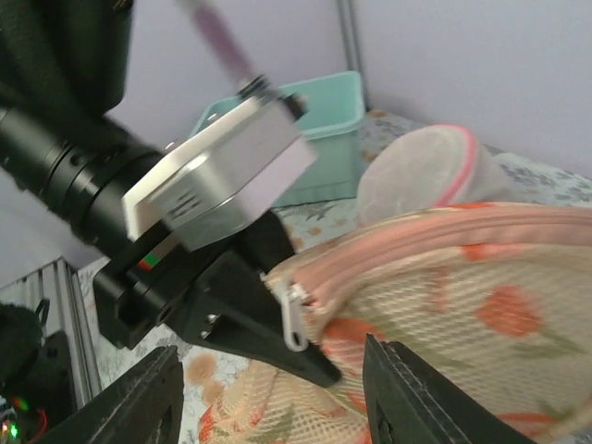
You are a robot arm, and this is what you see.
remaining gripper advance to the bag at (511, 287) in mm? 34
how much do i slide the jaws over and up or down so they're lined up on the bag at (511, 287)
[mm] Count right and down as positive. [72, -1]
